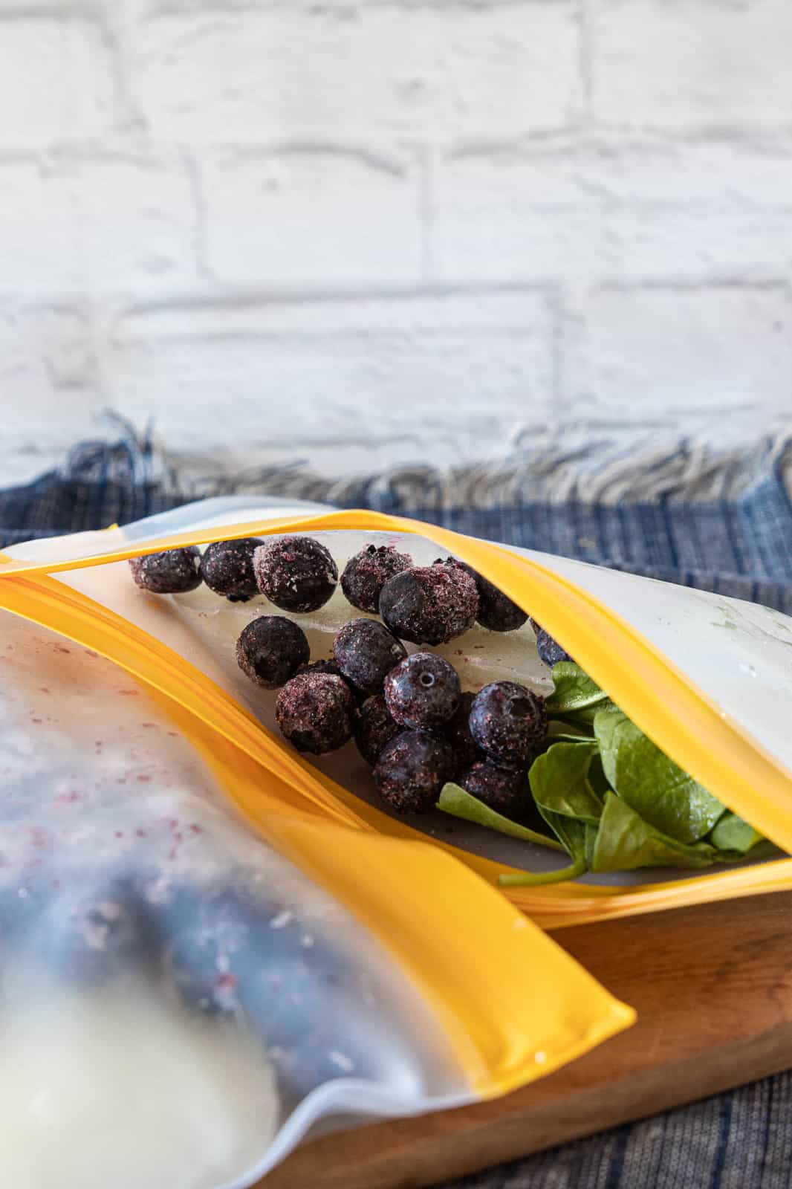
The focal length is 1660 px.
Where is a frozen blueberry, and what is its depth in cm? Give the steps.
Pixel: (429, 604)
Edge pixels: (380, 609), (477, 598)
Apparent size = sqrt((477 - 380)^2 + (609 - 598)^2) = 98 px
Physical size: about 1.9 cm
Distance from the camera = focal length * physical size / apparent size = 1660 * 1.9 / 98 = 32.2 cm
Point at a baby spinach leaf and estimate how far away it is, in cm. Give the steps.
Pixel: (653, 782)
Edge pixels: (595, 718), (706, 834)
Apparent size = sqrt((706 - 595)^2 + (834 - 718)^2) = 161 px
Physical size: about 2.9 cm
Distance from the camera = focal length * physical size / apparent size = 1660 * 2.9 / 161 = 29.9 cm
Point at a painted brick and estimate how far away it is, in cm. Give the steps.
Pixel: (342, 378)
Edge pixels: (110, 382), (552, 374)
Apparent size = sqrt((552 - 110)^2 + (382 - 374)^2) = 442 px
Physical size: about 17.4 cm
Distance from the camera = focal length * physical size / apparent size = 1660 * 17.4 / 442 = 65.3 cm
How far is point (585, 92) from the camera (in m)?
0.59
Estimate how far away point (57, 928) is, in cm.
27.3
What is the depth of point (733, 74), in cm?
59.2
